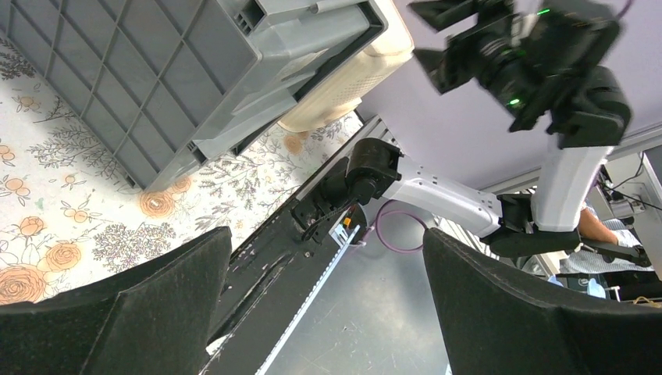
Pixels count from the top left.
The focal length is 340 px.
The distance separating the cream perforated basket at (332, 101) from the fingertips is 0.431 metres.
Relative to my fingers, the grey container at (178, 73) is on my left.
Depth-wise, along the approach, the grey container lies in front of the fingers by 0.149 metres.
